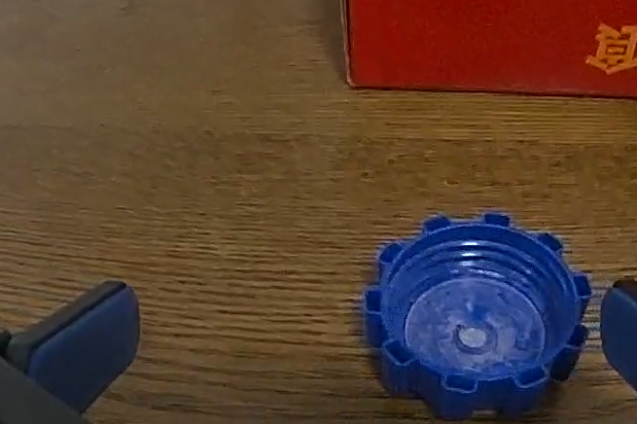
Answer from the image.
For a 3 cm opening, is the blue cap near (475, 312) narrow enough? no
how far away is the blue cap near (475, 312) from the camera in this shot 17.3 cm
